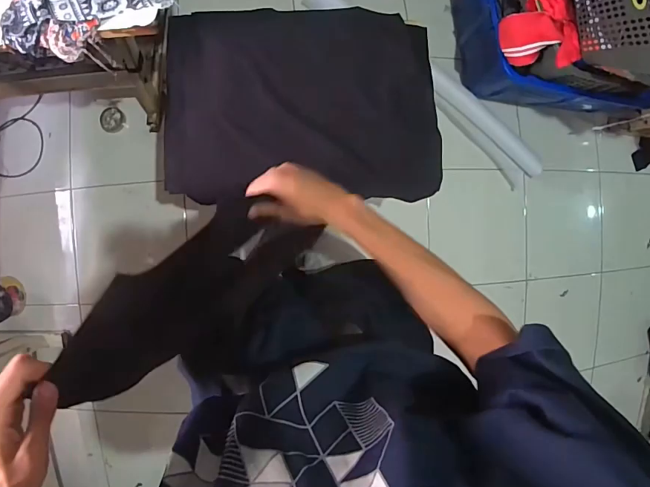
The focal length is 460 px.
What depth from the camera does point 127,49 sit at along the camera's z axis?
1024 millimetres

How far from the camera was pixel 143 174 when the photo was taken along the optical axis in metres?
1.41

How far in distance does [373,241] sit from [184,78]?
621 millimetres

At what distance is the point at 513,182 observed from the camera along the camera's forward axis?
1.58m

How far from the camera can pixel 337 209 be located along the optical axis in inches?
21.34

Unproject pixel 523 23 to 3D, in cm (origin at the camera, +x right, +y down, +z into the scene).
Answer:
(57.7, -60.1, 107.7)

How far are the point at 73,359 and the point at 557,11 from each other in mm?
1257

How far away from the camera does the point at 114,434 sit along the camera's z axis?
1.47 m

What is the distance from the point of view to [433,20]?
1.51 meters

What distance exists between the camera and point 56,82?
3.606ft

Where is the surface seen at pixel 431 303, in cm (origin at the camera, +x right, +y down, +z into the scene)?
(11.3, 6.2, 46.9)

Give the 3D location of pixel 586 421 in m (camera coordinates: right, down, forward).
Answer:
(0.180, 0.115, 0.253)

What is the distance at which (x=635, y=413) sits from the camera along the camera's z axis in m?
1.86

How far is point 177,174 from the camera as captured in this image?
0.92 m
